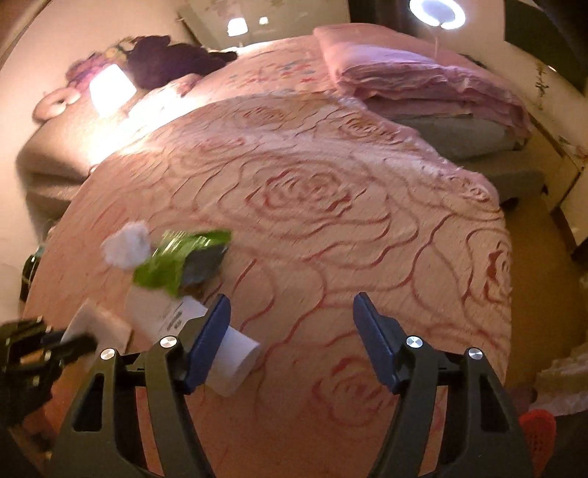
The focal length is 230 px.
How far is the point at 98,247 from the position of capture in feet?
0.617

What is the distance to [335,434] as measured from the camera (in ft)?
0.288

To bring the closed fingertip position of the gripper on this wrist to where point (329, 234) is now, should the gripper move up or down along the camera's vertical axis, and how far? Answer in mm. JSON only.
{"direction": "up", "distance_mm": 42}

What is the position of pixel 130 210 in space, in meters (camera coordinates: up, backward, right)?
(0.035, -0.206, -0.182)

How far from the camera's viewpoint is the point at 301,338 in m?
0.120

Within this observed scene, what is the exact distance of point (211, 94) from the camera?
29.90 inches

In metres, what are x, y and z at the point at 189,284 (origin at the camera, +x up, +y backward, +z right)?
(-0.026, -0.129, -0.064)

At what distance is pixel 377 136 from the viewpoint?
0.735ft

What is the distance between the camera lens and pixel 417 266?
130mm

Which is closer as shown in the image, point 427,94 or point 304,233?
point 304,233

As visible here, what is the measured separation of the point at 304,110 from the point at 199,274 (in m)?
0.263

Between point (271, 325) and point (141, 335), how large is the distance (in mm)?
104

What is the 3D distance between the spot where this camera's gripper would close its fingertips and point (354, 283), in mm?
39

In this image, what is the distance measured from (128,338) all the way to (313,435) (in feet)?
0.488

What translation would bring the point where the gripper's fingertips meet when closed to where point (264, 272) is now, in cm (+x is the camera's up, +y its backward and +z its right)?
(1.7, -1.6, -1.9)

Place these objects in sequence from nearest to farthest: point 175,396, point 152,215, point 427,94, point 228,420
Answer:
point 175,396, point 228,420, point 152,215, point 427,94

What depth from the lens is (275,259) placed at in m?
0.149

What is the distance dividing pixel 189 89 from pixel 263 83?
1.756ft

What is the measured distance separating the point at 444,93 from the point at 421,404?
2.568ft

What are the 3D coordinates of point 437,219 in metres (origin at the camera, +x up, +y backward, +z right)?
(0.017, -0.144, 0.109)

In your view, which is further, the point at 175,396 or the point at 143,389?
the point at 143,389

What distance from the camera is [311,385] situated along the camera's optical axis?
0.106 meters

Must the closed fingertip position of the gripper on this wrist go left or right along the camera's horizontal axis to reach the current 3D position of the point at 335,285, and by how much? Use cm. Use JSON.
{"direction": "right", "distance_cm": 2.5}

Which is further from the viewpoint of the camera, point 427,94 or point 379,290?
point 427,94

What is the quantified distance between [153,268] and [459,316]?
0.194 metres

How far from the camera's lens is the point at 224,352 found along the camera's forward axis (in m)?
0.104

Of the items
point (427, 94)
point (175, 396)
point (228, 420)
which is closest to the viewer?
point (175, 396)
